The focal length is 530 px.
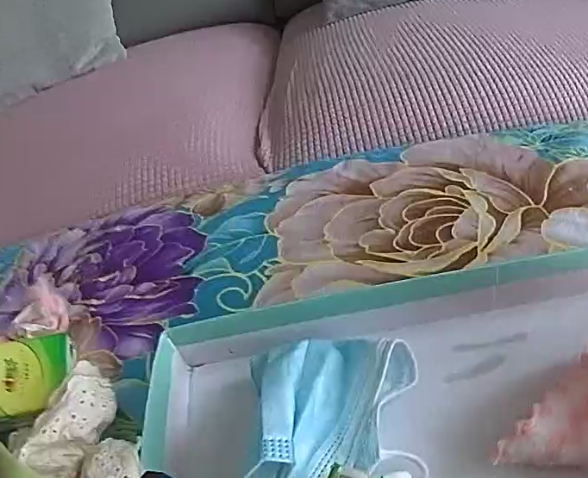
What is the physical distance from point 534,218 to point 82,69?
0.717m

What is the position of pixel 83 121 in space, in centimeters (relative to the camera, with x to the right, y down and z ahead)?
(-26.0, -14.8, 60.4)

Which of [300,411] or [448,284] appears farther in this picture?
[448,284]

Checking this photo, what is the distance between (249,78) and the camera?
663mm

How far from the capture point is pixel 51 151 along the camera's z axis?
56.8 centimetres

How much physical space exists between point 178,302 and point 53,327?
0.263 feet

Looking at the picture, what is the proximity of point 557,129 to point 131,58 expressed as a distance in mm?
622

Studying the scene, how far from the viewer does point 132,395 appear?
0.893 ft

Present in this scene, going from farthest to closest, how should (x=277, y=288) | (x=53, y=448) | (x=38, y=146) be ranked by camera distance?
(x=38, y=146), (x=277, y=288), (x=53, y=448)

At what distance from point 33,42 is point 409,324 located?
31.39 inches

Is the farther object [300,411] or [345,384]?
[345,384]

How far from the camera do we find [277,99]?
0.581 meters

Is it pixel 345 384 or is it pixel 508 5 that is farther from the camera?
pixel 508 5

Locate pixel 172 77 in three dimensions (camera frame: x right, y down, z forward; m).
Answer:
(-0.162, -0.209, 0.654)

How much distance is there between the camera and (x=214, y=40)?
776mm

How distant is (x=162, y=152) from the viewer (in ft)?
1.655

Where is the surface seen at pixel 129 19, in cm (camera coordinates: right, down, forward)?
(-29.8, -38.7, 84.3)

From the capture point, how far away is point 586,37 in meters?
0.497

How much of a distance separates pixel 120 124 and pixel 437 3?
0.430 m

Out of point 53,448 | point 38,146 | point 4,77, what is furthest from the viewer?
point 4,77

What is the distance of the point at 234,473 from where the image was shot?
0.220 metres

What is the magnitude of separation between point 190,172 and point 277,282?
0.689 ft

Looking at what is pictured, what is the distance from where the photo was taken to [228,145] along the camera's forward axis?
51.0 centimetres
